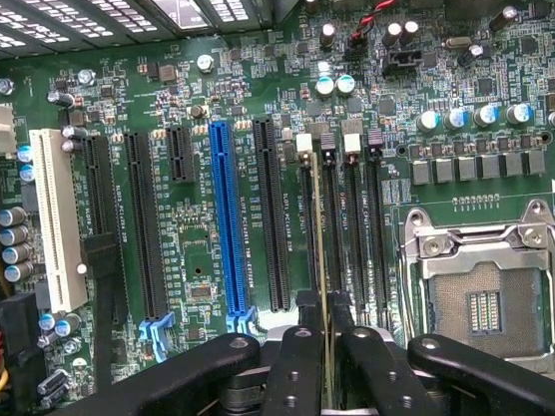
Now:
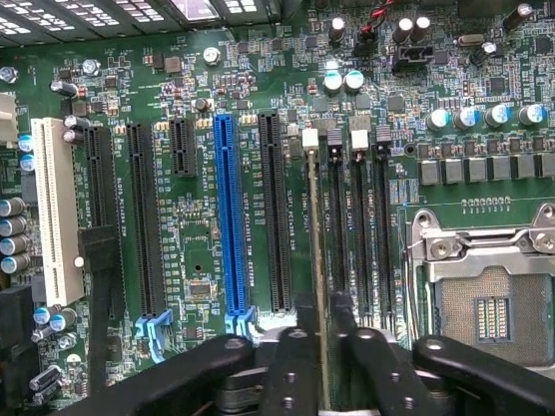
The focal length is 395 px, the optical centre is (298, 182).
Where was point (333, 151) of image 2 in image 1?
[327, 154]
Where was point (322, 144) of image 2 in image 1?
[316, 147]
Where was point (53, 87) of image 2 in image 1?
[50, 98]
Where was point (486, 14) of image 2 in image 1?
[473, 16]
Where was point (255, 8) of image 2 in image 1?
[246, 16]
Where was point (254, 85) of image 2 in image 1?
[247, 91]
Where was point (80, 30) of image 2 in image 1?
[74, 41]
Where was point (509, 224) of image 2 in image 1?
[499, 221]
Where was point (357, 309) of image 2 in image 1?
[354, 307]
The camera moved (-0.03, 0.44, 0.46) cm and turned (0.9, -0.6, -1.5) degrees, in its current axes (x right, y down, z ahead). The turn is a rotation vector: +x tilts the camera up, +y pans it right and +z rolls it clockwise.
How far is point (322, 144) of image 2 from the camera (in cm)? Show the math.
In image 1: (316, 147)
Lens distortion: small
With the camera's turn undone = (316, 147) rotated by (-0.9, 0.6, 1.5) degrees = (321, 154)
Shift in y = 154 - 144 = 10 px
Pixels from centre = 154 - 182 = -28 px
Depth = (focal length * move down - pixels from centre * move ahead) / shift = (395 * 0.44 - (-28) * 0.46) / 10 = (173.8 - (-12.88)) / 10 = 186.68 / 10 = 18.7 cm
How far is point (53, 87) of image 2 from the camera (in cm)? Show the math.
In image 1: (50, 98)
Lens distortion: small
With the camera's turn undone = (50, 98) rotated by (-0.9, 0.6, 1.5) degrees = (59, 99)
Shift in y = 99 - 87 = 12 px
Pixels from centre = 99 - 182 = -83 px
Depth = (focal length * move down - pixels from centre * move ahead) / shift = (395 * 0.44 - (-83) * 0.46) / 12 = (173.8 - (-38.18)) / 12 = 211.98 / 12 = 17.7 cm
